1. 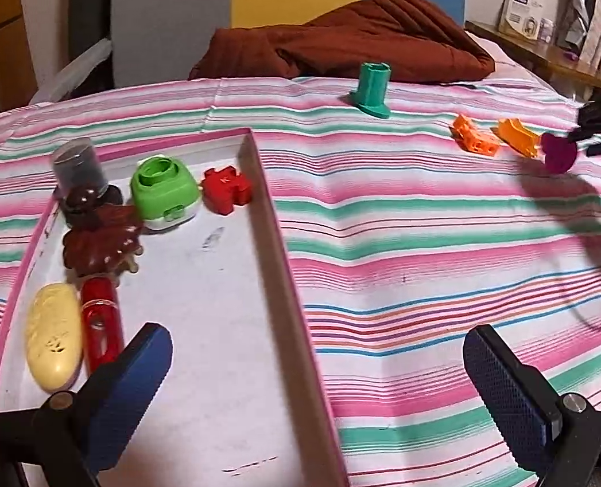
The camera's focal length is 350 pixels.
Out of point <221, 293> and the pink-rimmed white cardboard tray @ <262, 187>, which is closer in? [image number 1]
Point <221, 293>
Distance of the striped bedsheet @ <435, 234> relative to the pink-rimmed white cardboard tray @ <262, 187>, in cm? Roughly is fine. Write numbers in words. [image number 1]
Fourteen centimetres
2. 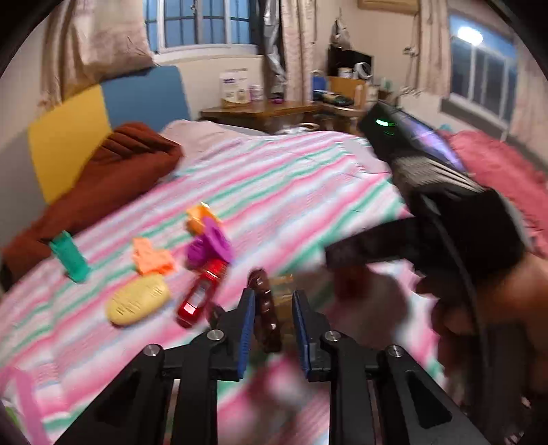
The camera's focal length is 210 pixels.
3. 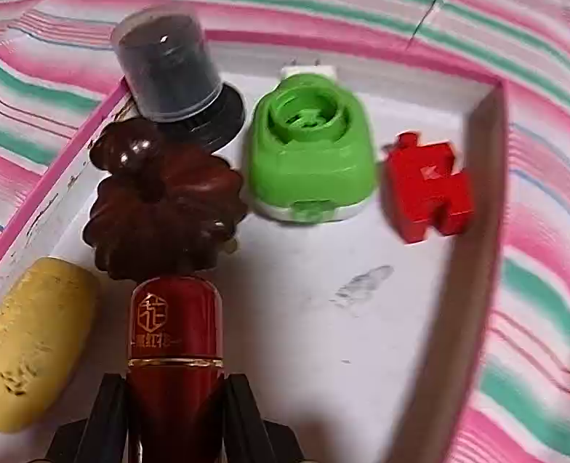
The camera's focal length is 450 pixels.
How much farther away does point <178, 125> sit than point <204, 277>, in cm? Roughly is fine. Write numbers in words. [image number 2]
Fifty-two centimetres
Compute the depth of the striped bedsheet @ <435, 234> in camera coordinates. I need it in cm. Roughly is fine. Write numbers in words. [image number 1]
Twenty-six centimetres
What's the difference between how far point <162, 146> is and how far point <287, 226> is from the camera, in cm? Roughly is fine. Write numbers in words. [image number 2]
Nine centimetres
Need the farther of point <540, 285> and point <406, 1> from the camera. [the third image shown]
Point <406, 1>
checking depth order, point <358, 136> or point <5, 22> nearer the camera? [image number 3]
Point <358, 136>
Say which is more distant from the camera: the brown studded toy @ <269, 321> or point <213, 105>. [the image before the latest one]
Point <213, 105>
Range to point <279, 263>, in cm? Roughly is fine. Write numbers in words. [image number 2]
Twenty-three centimetres
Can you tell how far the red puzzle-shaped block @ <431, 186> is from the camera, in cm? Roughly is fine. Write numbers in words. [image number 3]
Seventeen centimetres
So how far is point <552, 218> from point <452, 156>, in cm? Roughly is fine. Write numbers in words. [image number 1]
Thirteen centimetres
